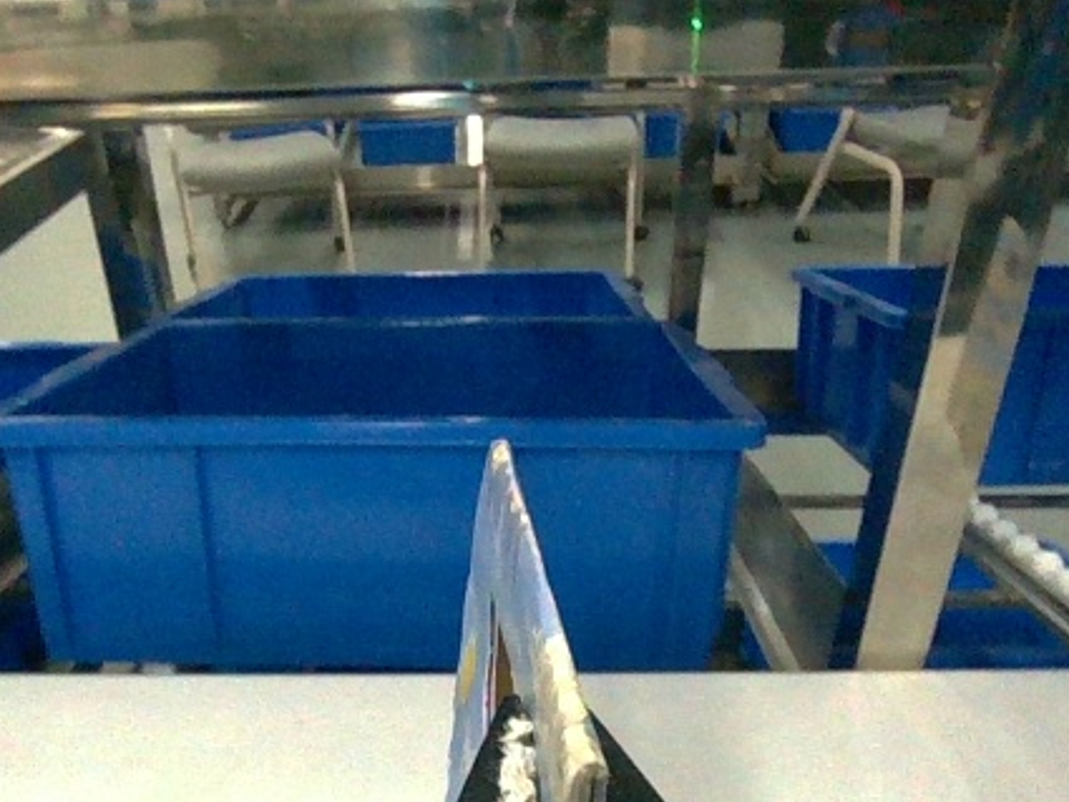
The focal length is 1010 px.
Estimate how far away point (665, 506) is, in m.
0.610
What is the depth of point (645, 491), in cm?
60.7
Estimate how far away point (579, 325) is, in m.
0.926
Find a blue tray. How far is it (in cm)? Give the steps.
Pixel: (247, 494)
Edges: (13, 494), (733, 494)
Apparent size = 733 - 13 = 720 px
Real size: about 44.8 cm
Distance = focal length * real size / apparent size = 1010 * 44.8 / 720 = 62.8 cm
